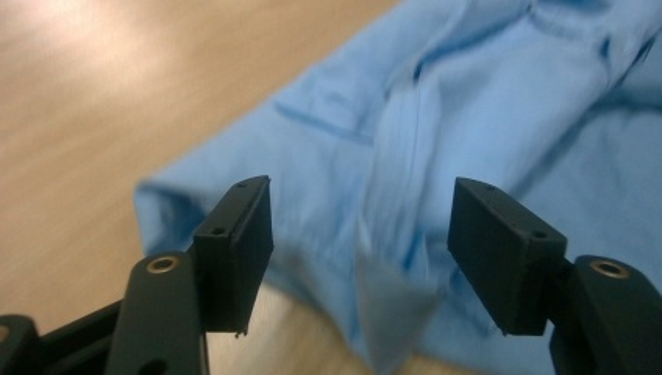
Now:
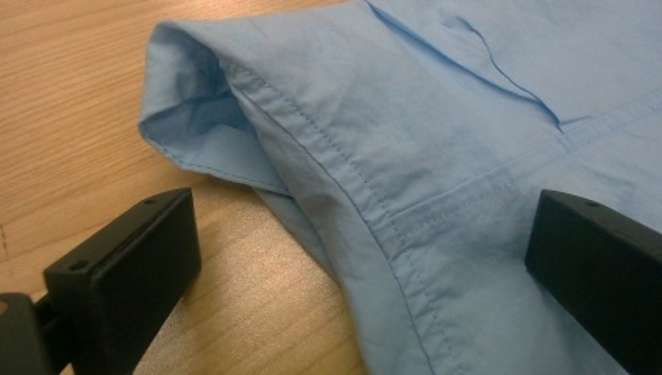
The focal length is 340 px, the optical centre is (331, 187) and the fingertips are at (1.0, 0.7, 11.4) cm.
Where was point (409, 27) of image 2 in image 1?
[301, 110]
